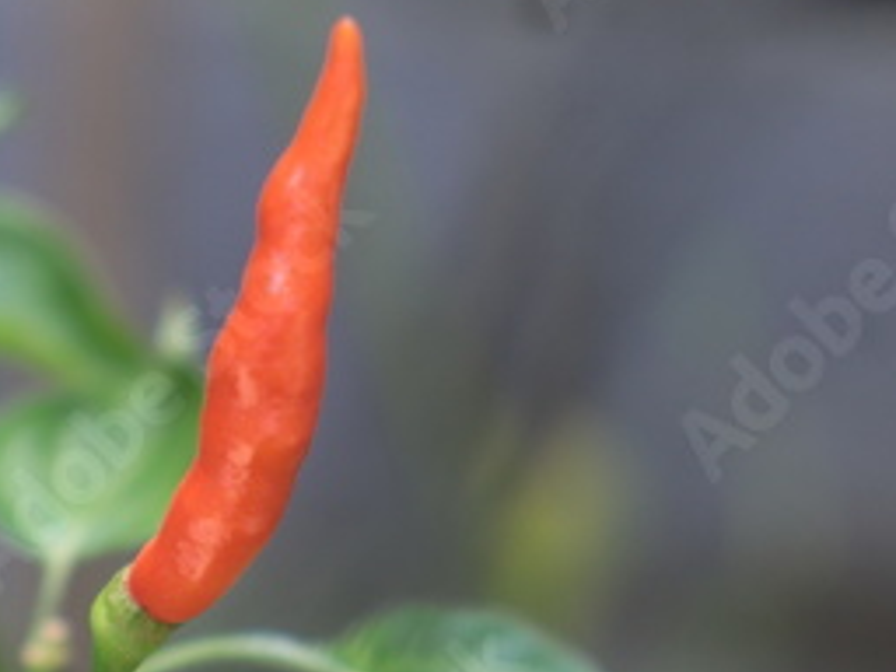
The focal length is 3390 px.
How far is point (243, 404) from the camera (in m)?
0.221
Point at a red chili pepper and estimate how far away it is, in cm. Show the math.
Location: (264, 362)
Endpoints: (180, 621), (355, 26)
Size in pixels = √((355 - 180)² + (621 - 26)²) = 620 px
Real size ≈ 4.1 cm
Distance from the camera = focal length · real size / size in pixels = 3390 · 4.1 / 620 = 22.4 cm
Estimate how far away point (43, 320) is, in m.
0.310
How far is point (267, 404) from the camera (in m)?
0.221
